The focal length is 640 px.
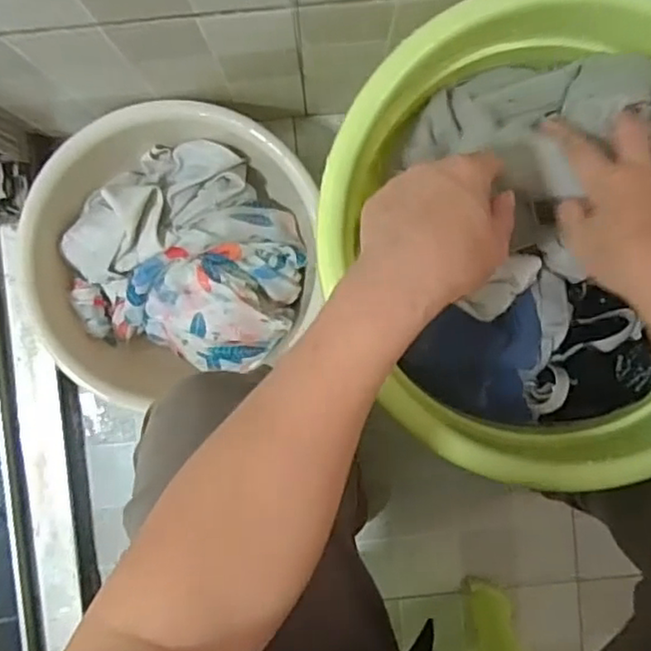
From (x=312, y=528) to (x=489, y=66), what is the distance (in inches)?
16.38

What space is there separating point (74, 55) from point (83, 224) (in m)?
0.19

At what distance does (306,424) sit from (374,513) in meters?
0.54

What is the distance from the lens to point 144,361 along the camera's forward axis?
30.12 inches

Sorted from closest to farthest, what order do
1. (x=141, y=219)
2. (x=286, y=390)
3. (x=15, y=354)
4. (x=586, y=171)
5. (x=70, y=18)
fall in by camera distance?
(x=286, y=390) < (x=586, y=171) < (x=70, y=18) < (x=141, y=219) < (x=15, y=354)

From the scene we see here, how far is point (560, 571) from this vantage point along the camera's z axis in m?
0.79

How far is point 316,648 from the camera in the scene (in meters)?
0.40

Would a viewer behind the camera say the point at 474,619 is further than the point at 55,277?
Yes

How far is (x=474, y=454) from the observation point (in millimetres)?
461

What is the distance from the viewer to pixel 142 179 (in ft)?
2.37

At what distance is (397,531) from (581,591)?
23.5cm

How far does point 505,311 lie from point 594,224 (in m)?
0.13

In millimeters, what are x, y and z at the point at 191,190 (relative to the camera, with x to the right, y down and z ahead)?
(-146, -147, 696)

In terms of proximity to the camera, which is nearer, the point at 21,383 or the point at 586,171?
the point at 586,171

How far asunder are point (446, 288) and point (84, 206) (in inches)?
20.24

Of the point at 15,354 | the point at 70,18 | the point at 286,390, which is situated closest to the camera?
the point at 286,390

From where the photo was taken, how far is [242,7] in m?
0.48

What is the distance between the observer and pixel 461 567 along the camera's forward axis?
0.80 meters

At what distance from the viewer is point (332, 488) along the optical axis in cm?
31.4

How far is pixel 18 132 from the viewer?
2.262 feet

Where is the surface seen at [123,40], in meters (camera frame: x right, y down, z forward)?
(-0.161, -0.227, 0.509)

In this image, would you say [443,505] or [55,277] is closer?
[55,277]

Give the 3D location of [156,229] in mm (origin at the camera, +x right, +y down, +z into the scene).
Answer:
(-177, -100, 667)
